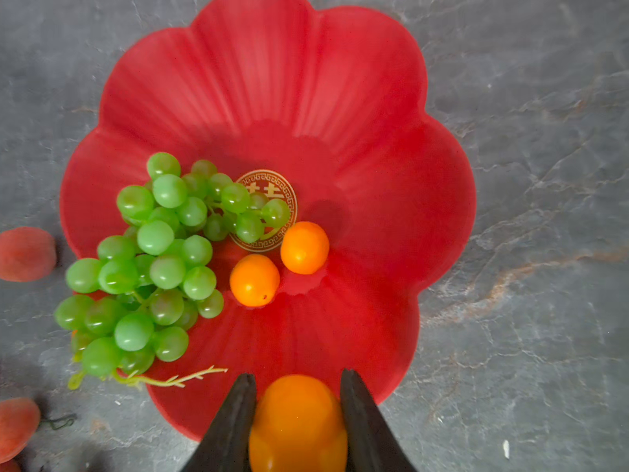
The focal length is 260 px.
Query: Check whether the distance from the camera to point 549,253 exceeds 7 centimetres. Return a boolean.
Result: true
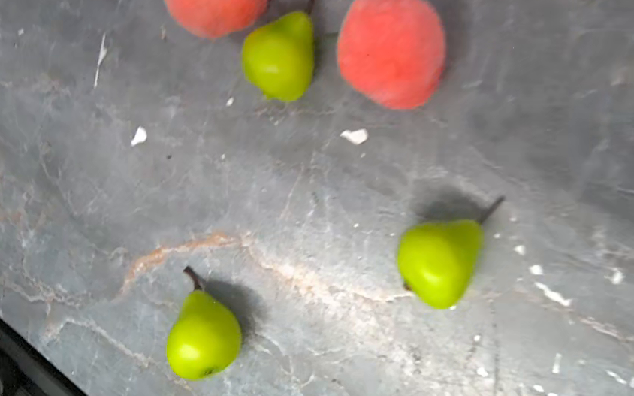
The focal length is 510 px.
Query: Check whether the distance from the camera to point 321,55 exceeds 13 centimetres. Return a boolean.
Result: true
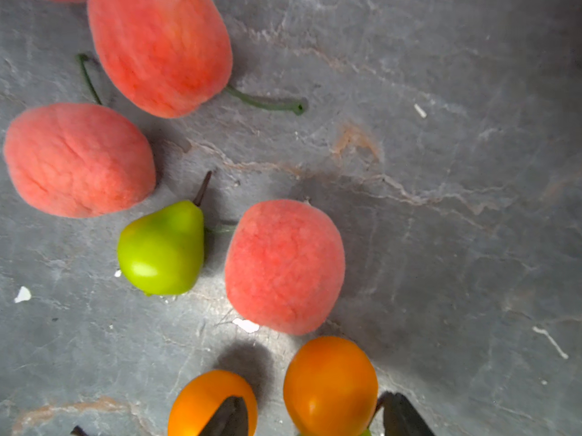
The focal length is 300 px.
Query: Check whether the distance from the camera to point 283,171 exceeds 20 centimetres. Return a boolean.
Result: false
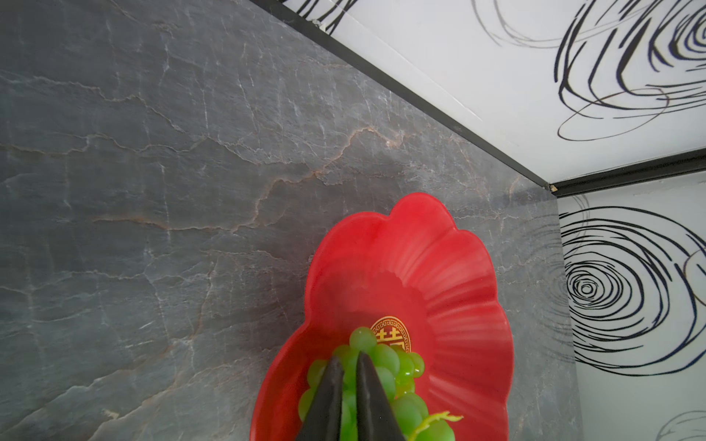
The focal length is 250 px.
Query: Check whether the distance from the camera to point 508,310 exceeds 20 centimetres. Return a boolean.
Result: true
